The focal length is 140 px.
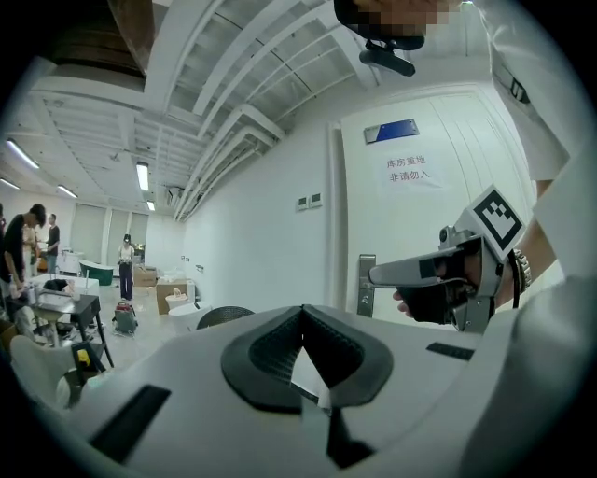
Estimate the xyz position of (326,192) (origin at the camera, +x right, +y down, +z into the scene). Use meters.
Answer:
(0.160, -0.284, 0.853)

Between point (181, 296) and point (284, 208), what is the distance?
2.886m

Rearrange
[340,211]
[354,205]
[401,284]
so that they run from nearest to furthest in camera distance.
1. [401,284]
2. [354,205]
3. [340,211]

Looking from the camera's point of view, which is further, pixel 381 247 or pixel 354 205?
pixel 354 205

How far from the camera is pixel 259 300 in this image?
3.835ft

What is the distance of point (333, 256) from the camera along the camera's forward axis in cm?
75.6

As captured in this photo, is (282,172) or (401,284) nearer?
(401,284)

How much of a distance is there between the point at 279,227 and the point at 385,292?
83.9cm

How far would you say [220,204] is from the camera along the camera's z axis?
203.3cm

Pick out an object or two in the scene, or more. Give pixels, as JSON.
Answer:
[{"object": "white door", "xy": [437, 141]}]

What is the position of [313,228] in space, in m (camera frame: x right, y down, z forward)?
(0.085, -0.063, 0.890)

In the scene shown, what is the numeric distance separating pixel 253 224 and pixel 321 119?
43.83 inches

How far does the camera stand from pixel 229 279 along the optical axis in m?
1.573

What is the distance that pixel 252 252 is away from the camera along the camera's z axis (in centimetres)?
130.4

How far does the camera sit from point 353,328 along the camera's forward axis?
2.74 inches

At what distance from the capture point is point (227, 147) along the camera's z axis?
4.162ft

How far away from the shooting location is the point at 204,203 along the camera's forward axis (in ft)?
8.880

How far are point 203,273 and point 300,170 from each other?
2.545 metres
